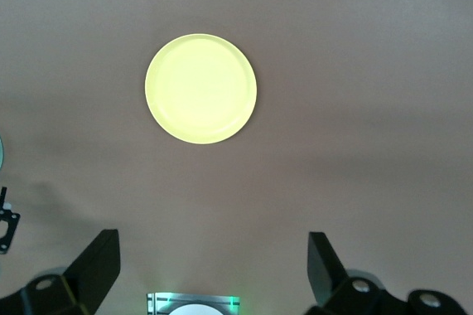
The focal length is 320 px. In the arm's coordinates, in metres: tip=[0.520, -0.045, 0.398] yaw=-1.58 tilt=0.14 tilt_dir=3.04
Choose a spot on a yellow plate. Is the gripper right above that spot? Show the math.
Yellow plate: pixel (200, 88)
Spot straight below the gripper: (232, 99)
Offset right in the picture ≈ -0.054 m
Offset up in the picture ≈ 0.020 m
Picture right, in the arm's axes = (cos(yaw), sin(yaw)) = (cos(-1.58), sin(-1.58)) = (-0.009, -1.000)
Picture up, in the arm's axes = (-sin(yaw), cos(yaw)) = (1.000, -0.009)
Move = offset right · picture right + offset up · picture up = -0.054 · (-0.009, -1.000) + 0.020 · (1.000, -0.009) = (0.020, 0.054) m
Target = tip + move = (0.520, -0.045) + (0.020, 0.054) = (0.540, 0.009) m
Length of the move = √(0.020² + 0.054²) = 0.058 m
Lined up (within 0.02 m)? 0.058 ≥ 0.02, so no
